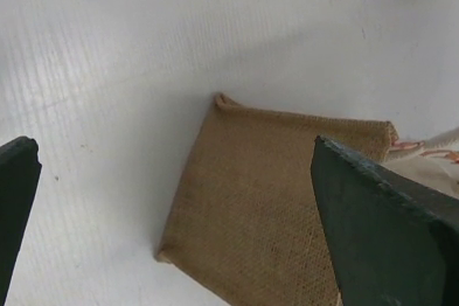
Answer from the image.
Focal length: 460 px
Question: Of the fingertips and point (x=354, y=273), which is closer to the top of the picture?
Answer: the fingertips

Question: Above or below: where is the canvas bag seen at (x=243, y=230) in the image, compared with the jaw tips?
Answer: below

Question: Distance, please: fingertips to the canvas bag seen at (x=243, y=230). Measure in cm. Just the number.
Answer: 17.1

